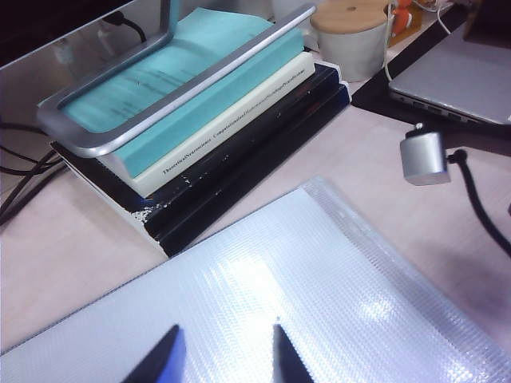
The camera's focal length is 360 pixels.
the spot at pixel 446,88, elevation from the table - 2.6 cm.
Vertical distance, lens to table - 26.9 cm.
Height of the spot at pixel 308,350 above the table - 0.0 cm.
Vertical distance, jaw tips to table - 17.8 cm.
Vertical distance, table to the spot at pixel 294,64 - 6.9 cm.
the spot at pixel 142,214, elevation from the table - 4.6 cm.
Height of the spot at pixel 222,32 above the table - 10.0 cm.
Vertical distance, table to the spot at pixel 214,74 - 10.1 cm.
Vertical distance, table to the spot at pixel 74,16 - 18.6 cm.
